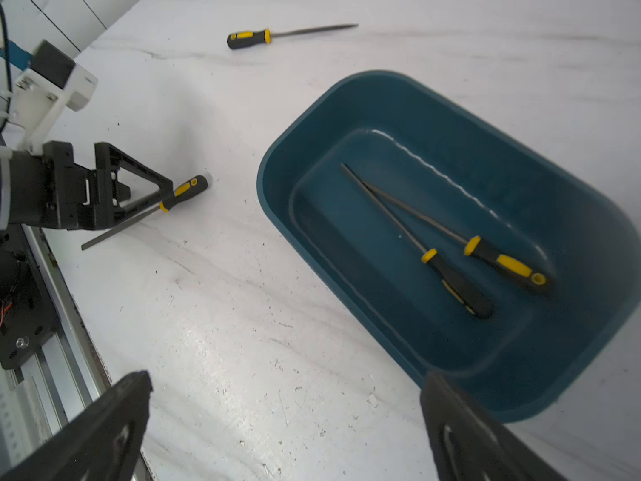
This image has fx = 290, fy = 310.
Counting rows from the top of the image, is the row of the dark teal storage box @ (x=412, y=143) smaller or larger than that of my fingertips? Smaller.
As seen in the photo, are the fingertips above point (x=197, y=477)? Yes.
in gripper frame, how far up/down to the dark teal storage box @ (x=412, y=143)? Up by 30 mm.
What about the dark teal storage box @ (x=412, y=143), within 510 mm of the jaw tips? Yes.
